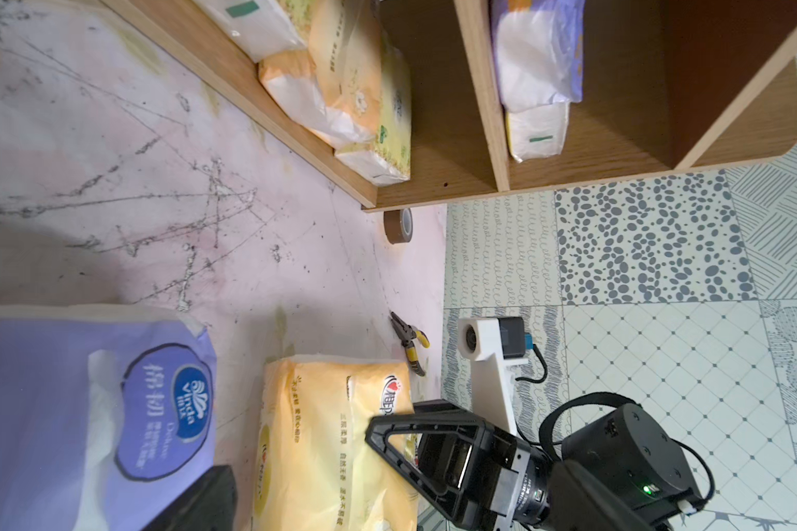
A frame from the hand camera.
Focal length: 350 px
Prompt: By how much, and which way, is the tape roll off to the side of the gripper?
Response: 0.7 cm right

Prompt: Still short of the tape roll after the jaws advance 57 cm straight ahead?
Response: no

